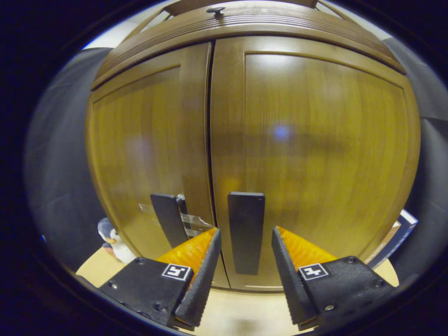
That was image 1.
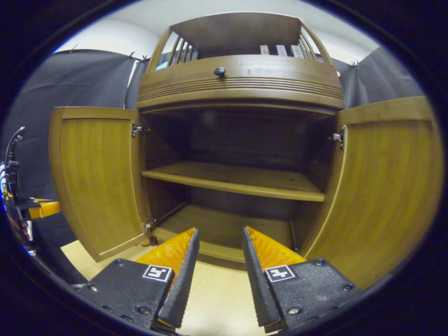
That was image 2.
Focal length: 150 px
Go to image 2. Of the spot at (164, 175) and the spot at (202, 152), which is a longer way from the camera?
spot at (202, 152)
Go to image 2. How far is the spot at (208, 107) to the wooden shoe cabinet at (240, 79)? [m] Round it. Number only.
0.11
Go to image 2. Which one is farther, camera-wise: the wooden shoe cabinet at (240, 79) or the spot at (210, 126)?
spot at (210, 126)
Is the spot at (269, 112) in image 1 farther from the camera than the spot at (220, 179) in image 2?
No.
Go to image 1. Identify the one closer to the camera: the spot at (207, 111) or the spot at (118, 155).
spot at (207, 111)
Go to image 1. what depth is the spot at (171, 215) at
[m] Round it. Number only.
0.14
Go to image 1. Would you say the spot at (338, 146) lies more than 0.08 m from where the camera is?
Yes.
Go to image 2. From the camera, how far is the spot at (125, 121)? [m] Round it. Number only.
0.34
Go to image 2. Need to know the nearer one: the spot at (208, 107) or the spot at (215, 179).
spot at (208, 107)
